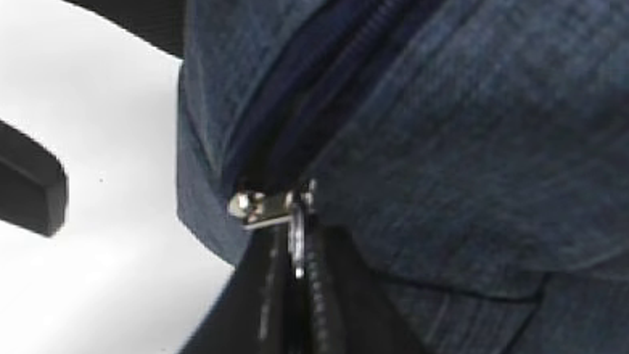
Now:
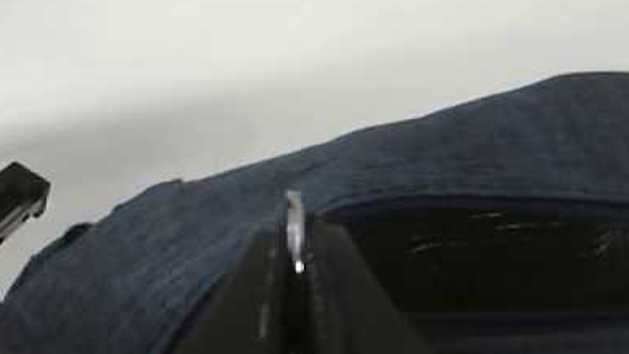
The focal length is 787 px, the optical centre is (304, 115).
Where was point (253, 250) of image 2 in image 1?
on the gripper
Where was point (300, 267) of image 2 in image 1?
on the gripper
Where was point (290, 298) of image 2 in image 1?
on the gripper
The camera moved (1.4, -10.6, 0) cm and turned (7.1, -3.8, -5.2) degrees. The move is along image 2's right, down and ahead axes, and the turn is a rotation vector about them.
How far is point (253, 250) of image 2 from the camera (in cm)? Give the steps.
Same point in image 1: it moves with the camera, so can't triangulate
Estimated depth ~ 10.7 cm
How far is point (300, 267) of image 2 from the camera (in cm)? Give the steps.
Same point in image 1: it moves with the camera, so can't triangulate
Estimated depth ~ 10.4 cm
